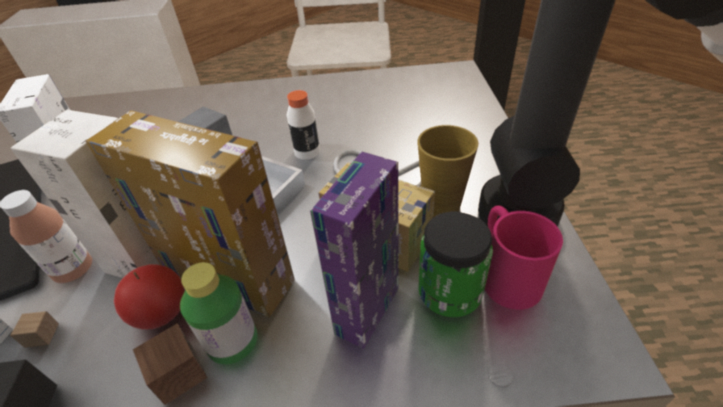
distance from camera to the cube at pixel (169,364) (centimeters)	40.9
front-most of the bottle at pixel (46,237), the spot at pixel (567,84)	spot at pixel (567,84)
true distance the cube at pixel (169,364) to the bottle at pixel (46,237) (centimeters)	23.2
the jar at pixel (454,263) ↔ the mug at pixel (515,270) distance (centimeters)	7.2
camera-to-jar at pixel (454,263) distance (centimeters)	41.4
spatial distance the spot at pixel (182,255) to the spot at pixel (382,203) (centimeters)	24.8
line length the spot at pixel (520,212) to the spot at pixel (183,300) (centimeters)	35.4
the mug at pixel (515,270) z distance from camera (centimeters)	44.0
